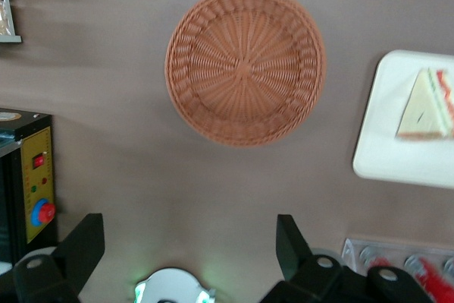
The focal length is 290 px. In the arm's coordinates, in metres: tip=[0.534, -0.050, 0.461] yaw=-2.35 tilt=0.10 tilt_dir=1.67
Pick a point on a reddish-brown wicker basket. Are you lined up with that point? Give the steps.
Reddish-brown wicker basket: at (246, 63)
Going straight down, the gripper lands at: (220, 97)
Offset right in the picture ≈ 0.051 m
Offset up in the picture ≈ 0.068 m
Picture right, in the arm's axes = (cos(yaw), sin(yaw)) = (cos(-2.35), sin(-2.35)) = (-0.703, -0.711)
Picture up, in the arm's axes = (-sin(yaw), cos(yaw)) = (0.711, -0.703)
Move = offset right · picture right + offset up · picture up = 0.051 · (-0.703, -0.711) + 0.068 · (0.711, -0.703) = (0.012, -0.084) m
Target = tip + move = (0.534, -0.050) + (0.012, -0.084) = (0.546, -0.134) m
Distance to move = √(0.012² + (-0.084)²) = 0.085 m
Lined up (within 0.02 m)? 0.085 ≥ 0.02, so no
